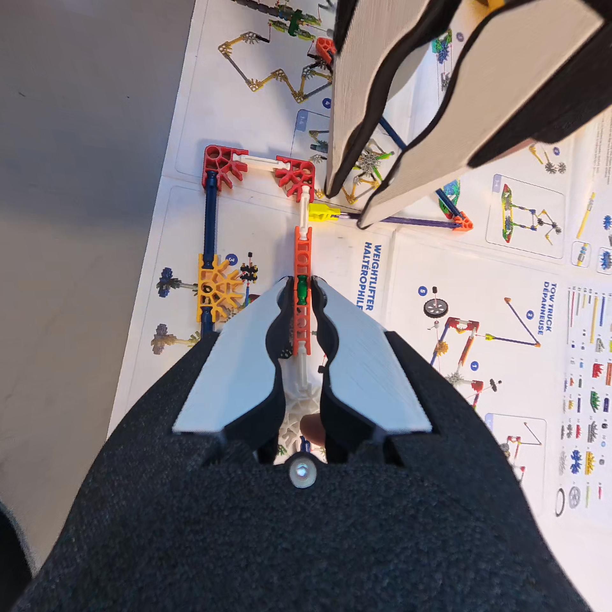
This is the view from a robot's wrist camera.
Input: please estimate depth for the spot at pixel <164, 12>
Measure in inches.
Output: roughly 5.8 in
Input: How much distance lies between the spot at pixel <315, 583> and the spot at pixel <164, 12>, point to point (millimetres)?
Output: roughly 249 mm
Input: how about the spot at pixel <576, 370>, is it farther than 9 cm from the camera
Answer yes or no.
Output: yes
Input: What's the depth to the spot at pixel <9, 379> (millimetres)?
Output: roughly 125 mm
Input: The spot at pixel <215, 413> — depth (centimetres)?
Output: roughly 6.7 cm
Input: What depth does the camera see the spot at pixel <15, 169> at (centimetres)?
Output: roughly 12.9 cm
